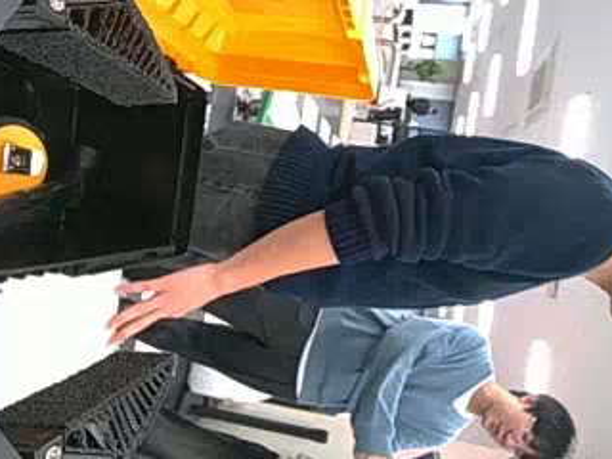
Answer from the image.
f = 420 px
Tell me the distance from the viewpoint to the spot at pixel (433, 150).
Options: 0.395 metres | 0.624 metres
0.624 metres
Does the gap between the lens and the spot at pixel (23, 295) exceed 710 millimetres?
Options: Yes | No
No
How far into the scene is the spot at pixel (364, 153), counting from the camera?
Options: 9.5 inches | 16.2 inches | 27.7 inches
27.7 inches
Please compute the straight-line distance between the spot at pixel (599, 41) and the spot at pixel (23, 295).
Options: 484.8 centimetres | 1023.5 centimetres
484.8 centimetres
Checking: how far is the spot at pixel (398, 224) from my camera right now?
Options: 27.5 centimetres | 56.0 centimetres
56.0 centimetres
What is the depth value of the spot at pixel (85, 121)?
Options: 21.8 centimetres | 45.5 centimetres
45.5 centimetres
